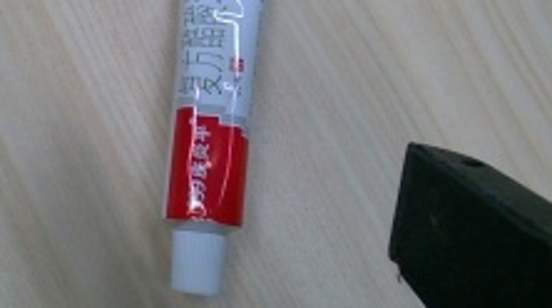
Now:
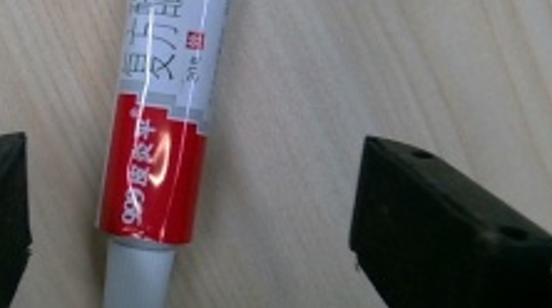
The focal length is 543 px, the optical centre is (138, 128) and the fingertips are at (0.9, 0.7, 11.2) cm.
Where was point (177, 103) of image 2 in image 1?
[226, 112]
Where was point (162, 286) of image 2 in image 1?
[219, 266]
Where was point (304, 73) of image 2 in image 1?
[318, 98]
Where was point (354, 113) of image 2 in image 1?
[361, 129]
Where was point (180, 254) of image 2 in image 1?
[229, 242]
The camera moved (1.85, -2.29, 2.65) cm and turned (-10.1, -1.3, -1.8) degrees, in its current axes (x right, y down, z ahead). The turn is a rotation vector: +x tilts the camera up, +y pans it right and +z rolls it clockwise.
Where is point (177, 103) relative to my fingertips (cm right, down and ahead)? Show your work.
Same point in image 1: (226, 112)
Lens distortion: small
Corrected for the turn = (226, 112) rotated by (10.1, 1.3, 1.8) degrees = (243, 18)
Parallax in y = 18 − 103 = -85 px
Pixels from centre = 18 − 128 = -110 px
Depth = (focal length × move down − pixels from centre × move ahead) / parallax = (543 × (-2.29) − (-110) × 2.65) / (-85) = (-1243.47 − (-291.5)) / (-85) = -951.97 / (-85) = 11.2 cm
Right of the camera = (x − centre x) × depth / focal length = (177 − 138) × 11.2 / 543 = 0.8 cm
Down from the camera = (y − centre y) × depth / focal length = (103 − 128) × 11.2 / 543 = -0.5 cm
From the fingertips = (right, down, depth) − fingertips = (0.8, -0.5, 11.2) − (0.9, 0.7, 11.2) = (-0.1, -1.2, 0.0) cm
Between the fingers? maybe
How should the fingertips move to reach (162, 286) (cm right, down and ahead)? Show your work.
Same point in image 1: (219, 266)
Lens distortion: small
Corrected for the turn = (219, 266) rotated by (10.1, 1.3, 1.8) degrees = (226, 170)
Parallax in y = 170 − 286 = -116 px
Pixels from centre = 170 − 128 = 42 px
Depth = (focal length × move down − pixels from centre × move ahead) / parallax = (543 × (-2.29) − 42 × 2.65) / (-116) = (-1243.47 − 111.3) / (-116) = -1354.77 / (-116) = 11.7 cm
Right of the camera = (x − centre x) × depth / focal length = (162 − 138) × 11.7 / 543 = 0.5 cm
Down from the camera = (y − centre y) × depth / focal length = (286 − 128) × 11.7 / 543 = 3.4 cm
From the fingertips = (right, down, depth) − fingertips = (0.5, 3.4, 11.7) − (0.9, 0.7, 11.2) = (-0.4, 2.7, 0.5) cm
Between the fingers? no
